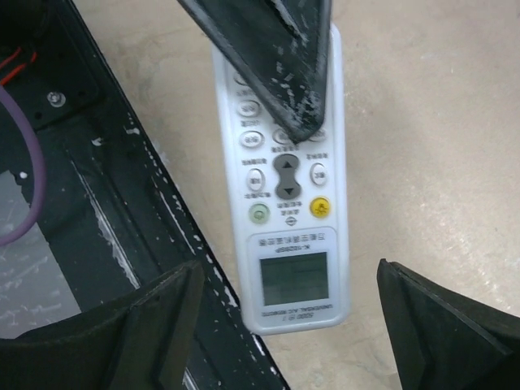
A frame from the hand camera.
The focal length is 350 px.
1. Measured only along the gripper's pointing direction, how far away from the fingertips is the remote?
19 mm
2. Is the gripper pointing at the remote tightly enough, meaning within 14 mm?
Nope
